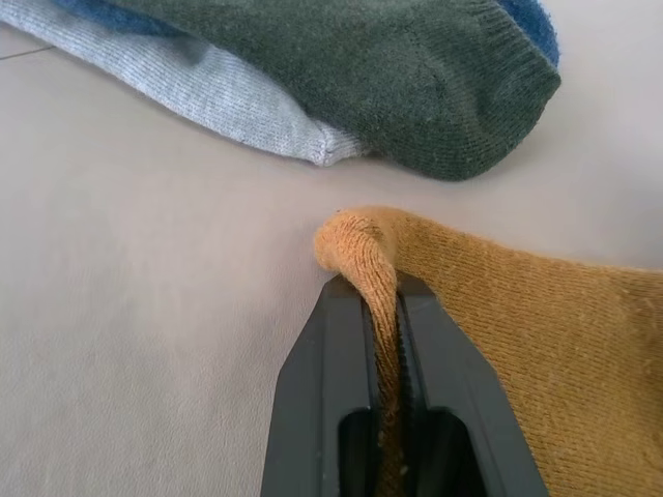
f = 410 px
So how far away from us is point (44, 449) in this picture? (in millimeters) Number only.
78
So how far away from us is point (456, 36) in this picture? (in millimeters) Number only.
128
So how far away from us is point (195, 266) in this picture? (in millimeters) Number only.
102
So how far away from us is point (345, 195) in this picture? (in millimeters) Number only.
120
